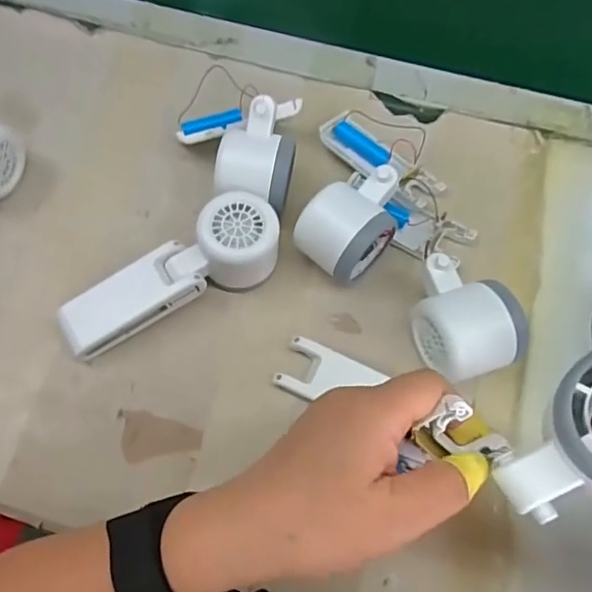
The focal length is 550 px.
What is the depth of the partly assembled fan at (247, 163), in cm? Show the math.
Endpoints: (180, 142), (294, 143)
Real size: about 8.7 cm
Size in pixels = sqrt((294 - 180)^2 + (143 - 142)^2) = 114 px
Distance = focal length * real size / size in pixels = 550 * 8.7 / 114 = 42.0 cm
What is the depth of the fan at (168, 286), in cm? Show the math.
Endpoints: (58, 321), (279, 219)
Real size: about 17.2 cm
Size in pixels = sqrt((279 - 58)^2 + (321 - 219)^2) = 243 px
Distance = focal length * real size / size in pixels = 550 * 17.2 / 243 = 38.9 cm
